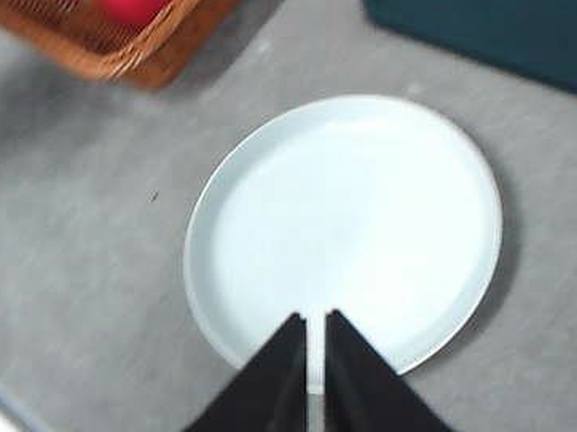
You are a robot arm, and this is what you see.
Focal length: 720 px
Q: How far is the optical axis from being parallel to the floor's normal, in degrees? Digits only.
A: 34
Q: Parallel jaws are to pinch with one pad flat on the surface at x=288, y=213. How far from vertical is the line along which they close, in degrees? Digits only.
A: 1
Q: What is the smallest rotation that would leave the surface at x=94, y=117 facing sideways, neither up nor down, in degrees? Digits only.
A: 90
